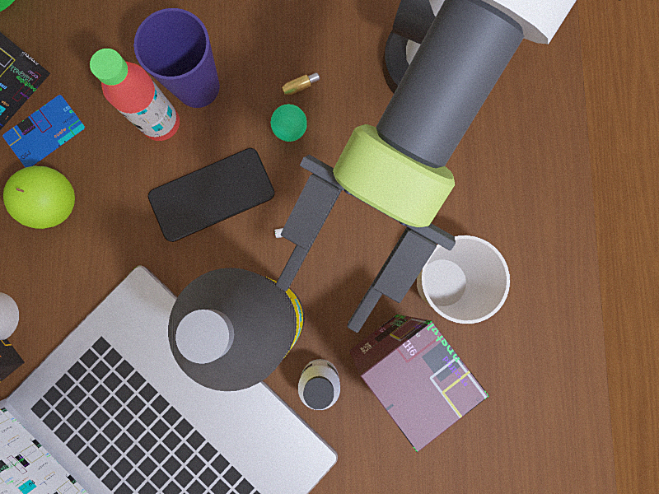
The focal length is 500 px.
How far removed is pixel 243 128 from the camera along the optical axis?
61.8cm

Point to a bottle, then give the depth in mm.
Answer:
[233,328], 301 mm

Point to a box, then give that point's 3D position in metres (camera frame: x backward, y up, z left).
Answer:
(417, 377), at (-0.391, -0.101, -0.068)

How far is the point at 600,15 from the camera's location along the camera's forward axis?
164.1 cm

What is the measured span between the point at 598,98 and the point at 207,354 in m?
1.704

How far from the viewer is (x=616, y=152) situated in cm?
159.2

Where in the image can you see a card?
(44, 132)

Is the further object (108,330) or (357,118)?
(357,118)

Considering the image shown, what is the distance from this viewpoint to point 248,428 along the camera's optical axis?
569mm

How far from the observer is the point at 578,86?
626mm

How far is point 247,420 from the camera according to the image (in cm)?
57.0

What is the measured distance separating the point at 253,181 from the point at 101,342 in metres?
0.254

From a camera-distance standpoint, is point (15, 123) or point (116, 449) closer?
point (116, 449)

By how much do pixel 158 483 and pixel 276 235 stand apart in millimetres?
307

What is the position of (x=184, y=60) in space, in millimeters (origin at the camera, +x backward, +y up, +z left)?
(-606, 224, 173)

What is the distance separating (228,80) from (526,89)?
370 millimetres

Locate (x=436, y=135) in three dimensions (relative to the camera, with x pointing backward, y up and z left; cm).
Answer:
(-25.7, 5.7, -5.4)

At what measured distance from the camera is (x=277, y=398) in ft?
1.879

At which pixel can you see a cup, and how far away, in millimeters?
(178,53), 590 millimeters

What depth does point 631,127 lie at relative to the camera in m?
1.601

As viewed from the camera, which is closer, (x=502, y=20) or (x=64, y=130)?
(x=502, y=20)
